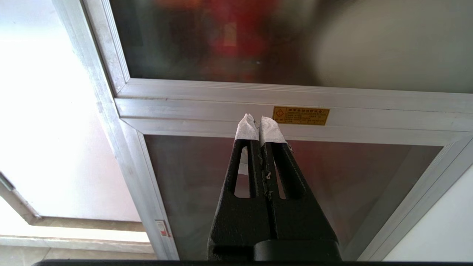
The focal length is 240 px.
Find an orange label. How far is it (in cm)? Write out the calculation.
Pixel: (300, 115)
Edge pixels: (272, 114), (327, 117)
Apparent span = sqrt((327 - 272)^2 + (117 - 114)^2) = 55 px
Real span: about 9.1 cm
Distance = focal length * real span / apparent span = 240 * 9.1 / 55 = 39.7 cm
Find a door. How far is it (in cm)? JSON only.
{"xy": [258, 40], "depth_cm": 33.1}
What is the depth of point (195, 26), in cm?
32.1
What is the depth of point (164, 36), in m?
0.33
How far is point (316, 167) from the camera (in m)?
0.48
